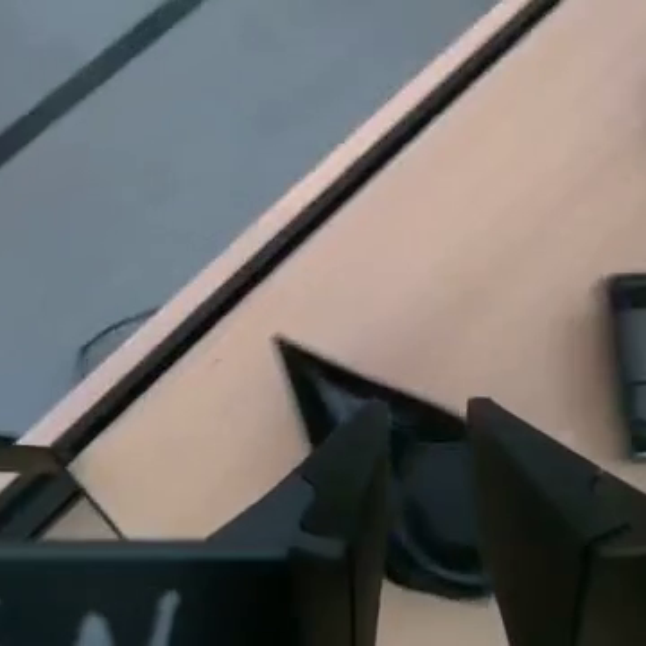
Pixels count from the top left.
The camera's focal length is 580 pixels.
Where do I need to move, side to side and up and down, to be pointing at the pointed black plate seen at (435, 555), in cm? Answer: 0.7cm to the right and 6.9cm down, then it's aligned.
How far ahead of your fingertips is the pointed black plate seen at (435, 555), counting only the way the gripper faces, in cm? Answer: 4.5cm ahead.
